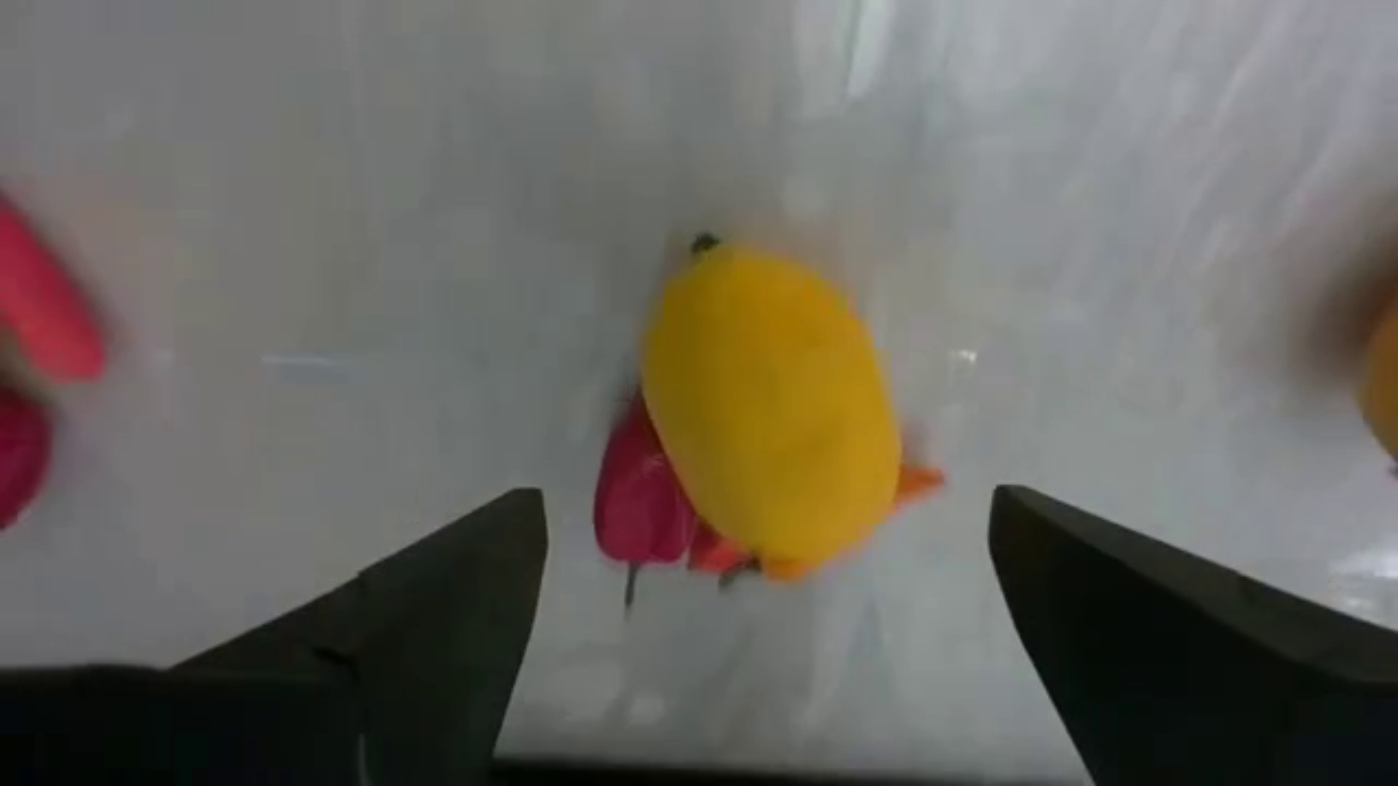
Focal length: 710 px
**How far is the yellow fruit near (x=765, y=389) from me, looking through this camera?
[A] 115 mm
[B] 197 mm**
[A]

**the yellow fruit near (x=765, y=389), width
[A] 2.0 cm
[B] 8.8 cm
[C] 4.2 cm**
[C]

